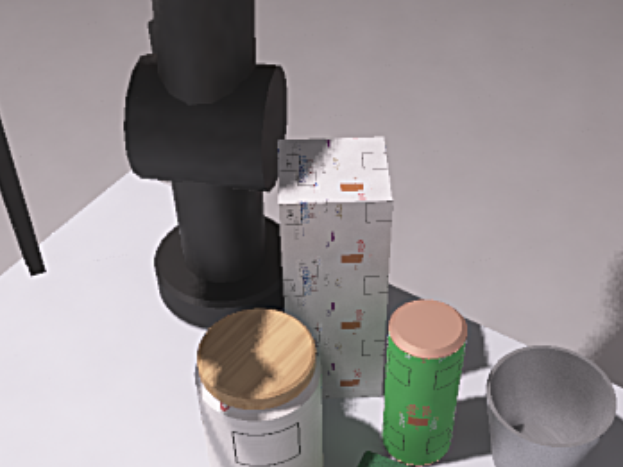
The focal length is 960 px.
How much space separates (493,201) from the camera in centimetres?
210.5

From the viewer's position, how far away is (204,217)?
76.0 cm

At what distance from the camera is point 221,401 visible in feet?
1.956

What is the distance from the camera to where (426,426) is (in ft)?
2.204

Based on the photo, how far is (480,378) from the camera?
2.530ft

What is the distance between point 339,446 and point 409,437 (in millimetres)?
66

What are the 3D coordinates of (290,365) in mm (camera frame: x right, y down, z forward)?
(-13, 84, 601)

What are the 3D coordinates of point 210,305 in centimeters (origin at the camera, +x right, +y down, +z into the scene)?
(-8.4, 6.0, 79.3)

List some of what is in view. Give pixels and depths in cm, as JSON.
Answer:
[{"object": "can", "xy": [423, 380], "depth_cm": 63.6}, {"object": "cup", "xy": [546, 412], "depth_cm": 72.3}, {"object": "jar", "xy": [262, 412], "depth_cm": 59.4}]

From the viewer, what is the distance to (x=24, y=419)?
750 mm

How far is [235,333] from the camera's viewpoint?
62.2 cm

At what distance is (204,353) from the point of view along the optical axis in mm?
610
